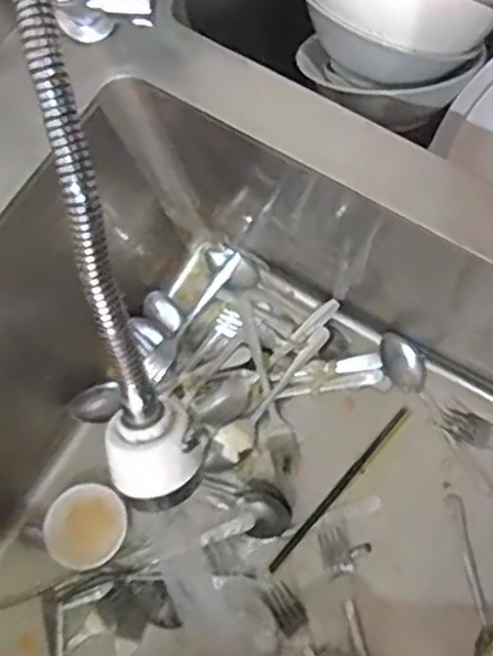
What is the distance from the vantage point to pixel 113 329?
0.37 m

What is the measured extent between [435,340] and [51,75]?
1.616 feet

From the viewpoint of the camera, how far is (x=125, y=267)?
0.75 meters

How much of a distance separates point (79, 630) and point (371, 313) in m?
0.38

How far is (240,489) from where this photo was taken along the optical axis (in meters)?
0.71

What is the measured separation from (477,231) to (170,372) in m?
0.40

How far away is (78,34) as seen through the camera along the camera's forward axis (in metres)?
0.50

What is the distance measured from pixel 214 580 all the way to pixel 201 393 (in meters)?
0.17

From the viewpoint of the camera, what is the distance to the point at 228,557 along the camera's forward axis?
697 millimetres

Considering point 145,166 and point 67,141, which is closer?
point 67,141

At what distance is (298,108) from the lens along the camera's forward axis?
0.46 metres

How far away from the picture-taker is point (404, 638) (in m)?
0.66

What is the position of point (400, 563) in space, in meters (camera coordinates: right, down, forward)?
(0.144, 0.215, 0.676)

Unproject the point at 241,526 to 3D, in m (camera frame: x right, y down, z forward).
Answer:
(0.000, 0.180, 0.702)

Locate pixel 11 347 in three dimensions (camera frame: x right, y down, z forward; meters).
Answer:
(-0.222, 0.015, 0.761)

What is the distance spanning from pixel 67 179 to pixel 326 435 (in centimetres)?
45.2

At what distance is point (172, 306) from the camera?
2.464 feet

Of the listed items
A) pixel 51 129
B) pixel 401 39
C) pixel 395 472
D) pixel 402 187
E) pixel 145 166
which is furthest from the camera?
pixel 395 472

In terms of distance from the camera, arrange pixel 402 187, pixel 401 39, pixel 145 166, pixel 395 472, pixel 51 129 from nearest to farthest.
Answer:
pixel 51 129
pixel 402 187
pixel 401 39
pixel 145 166
pixel 395 472

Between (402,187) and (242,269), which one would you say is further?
(242,269)

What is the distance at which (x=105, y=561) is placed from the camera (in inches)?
27.56

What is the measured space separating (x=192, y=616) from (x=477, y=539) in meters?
0.27

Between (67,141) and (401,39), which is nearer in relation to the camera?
(67,141)
